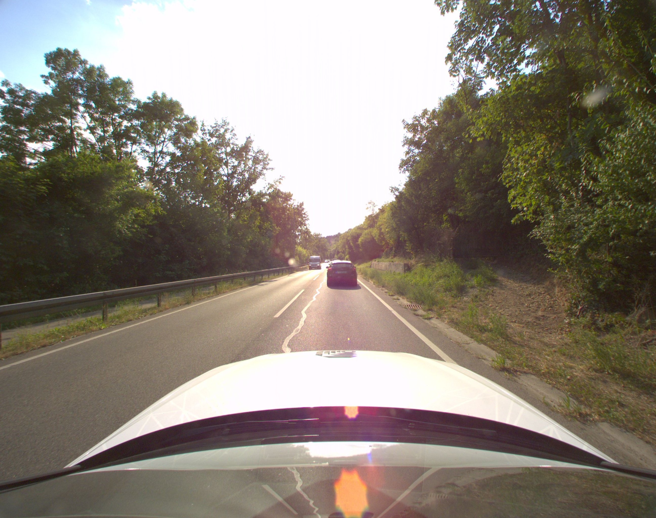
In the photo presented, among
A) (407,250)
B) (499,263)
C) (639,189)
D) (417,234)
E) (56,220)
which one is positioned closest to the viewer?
(639,189)

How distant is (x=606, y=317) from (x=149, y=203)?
14.6m

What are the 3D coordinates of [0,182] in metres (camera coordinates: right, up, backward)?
(-9.33, 2.08, -6.90)

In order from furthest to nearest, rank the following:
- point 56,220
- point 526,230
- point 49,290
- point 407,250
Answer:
point 407,250 > point 49,290 > point 56,220 > point 526,230

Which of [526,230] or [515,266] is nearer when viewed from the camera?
[526,230]

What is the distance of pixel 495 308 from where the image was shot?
21.9ft

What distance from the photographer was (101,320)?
6.50m

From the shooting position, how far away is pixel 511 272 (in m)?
10.2

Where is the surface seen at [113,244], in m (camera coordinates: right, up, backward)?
(-9.15, 0.53, -10.26)

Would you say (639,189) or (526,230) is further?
(526,230)

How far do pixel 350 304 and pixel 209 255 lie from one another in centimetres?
1556

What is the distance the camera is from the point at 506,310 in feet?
21.1

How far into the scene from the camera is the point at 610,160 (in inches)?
143

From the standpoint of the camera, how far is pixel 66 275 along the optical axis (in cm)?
1015

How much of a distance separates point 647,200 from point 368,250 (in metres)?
41.1

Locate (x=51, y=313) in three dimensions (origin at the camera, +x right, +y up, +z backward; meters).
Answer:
(-5.82, -1.14, -5.09)

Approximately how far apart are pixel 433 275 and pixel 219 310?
9076 mm

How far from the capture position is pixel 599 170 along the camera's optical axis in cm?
385

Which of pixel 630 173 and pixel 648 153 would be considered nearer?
pixel 648 153

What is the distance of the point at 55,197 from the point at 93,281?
388 cm

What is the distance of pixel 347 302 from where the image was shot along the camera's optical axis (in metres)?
8.67

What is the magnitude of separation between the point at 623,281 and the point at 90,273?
1673 centimetres

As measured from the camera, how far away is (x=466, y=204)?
11.6 m
